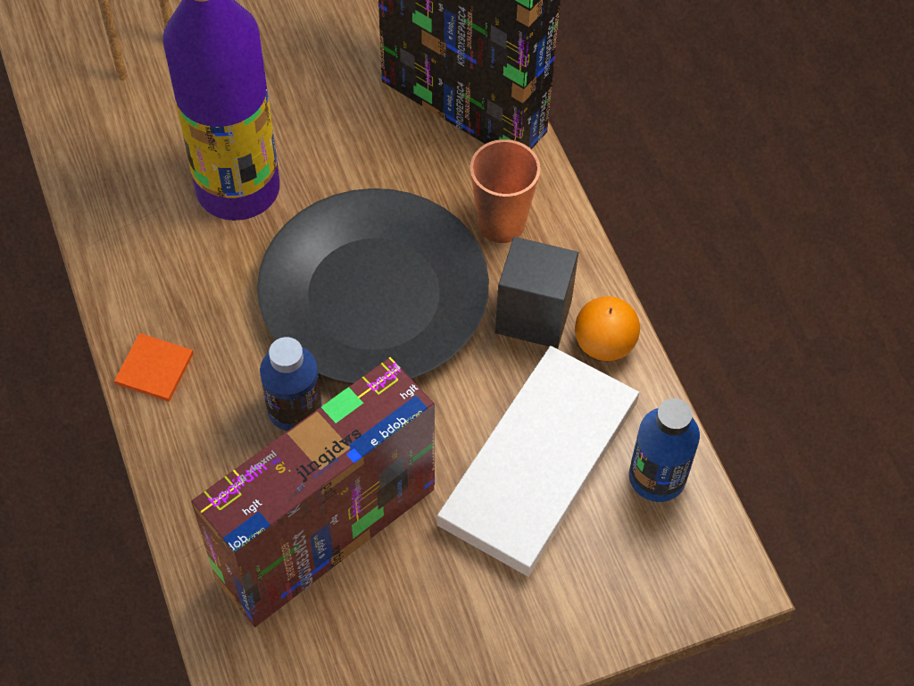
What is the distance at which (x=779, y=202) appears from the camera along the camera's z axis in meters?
2.648

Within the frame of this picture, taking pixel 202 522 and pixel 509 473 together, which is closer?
pixel 202 522

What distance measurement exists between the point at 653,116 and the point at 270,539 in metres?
1.591

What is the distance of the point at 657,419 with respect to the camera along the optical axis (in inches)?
55.62

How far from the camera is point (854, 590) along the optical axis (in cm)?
230.7

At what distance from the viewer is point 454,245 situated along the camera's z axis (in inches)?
64.02

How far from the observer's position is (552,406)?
1525mm

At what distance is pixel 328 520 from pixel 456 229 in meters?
0.382

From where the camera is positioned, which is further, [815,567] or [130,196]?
[815,567]

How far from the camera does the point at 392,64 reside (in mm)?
1711

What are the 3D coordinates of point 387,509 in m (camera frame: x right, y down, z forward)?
(-0.062, 0.150, 1.457)

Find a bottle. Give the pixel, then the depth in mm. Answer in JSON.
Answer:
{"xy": [664, 451], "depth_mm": 1424}

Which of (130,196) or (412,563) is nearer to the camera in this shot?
(412,563)

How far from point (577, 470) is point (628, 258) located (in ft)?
3.730

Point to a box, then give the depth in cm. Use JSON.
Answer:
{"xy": [537, 460], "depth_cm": 149.7}

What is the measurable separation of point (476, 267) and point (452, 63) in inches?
8.32

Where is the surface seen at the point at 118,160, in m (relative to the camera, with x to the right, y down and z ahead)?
(-0.355, -0.191, 1.693)

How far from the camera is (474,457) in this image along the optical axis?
152.3cm

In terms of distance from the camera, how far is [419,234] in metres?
1.639
